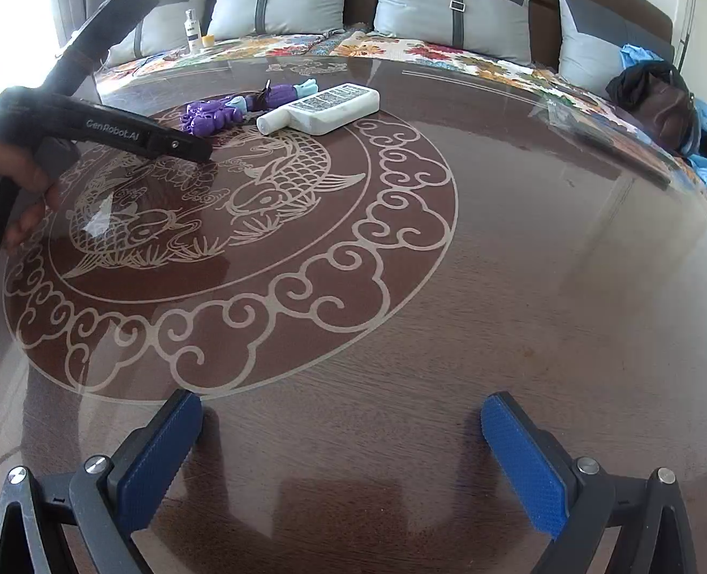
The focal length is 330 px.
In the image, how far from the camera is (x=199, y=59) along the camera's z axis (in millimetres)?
733

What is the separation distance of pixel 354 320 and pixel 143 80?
0.611 metres

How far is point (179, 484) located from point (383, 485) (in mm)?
72

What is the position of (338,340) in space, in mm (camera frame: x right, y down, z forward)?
(-6, 21, 129)

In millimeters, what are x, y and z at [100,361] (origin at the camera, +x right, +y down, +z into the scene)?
(-114, 33, 115)

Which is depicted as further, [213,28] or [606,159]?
[213,28]

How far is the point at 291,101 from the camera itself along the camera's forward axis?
0.262m

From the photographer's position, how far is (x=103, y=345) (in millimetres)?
120

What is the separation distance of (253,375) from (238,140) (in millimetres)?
194

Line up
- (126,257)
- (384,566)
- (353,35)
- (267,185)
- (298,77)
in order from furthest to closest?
(353,35) → (298,77) → (267,185) → (126,257) → (384,566)

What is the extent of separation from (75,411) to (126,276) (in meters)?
0.076

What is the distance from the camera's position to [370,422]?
109 mm

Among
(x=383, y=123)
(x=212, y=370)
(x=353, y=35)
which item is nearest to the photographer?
(x=212, y=370)

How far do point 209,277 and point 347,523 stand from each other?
0.121m

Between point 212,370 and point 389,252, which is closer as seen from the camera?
point 212,370

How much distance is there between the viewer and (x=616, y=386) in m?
0.116

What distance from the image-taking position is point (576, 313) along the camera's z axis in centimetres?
14.1

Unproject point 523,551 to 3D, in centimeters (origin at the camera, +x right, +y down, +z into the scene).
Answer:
(6.2, 9.2, 7.7)

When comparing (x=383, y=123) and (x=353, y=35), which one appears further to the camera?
(x=353, y=35)

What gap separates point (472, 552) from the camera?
0.079m

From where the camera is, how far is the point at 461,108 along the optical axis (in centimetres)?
29.0

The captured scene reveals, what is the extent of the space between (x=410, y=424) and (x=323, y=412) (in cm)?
3.1

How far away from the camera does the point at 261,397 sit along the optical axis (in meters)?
0.113
